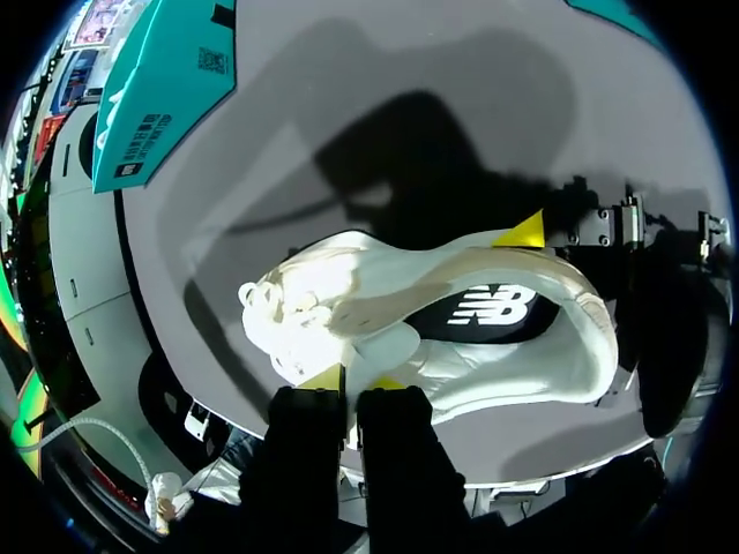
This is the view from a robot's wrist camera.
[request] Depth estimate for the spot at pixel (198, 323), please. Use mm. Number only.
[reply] 378
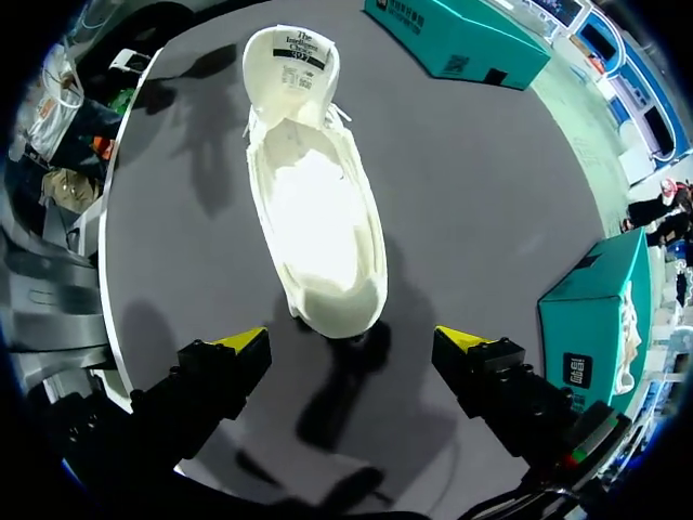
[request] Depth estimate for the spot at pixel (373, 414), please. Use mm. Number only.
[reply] 203
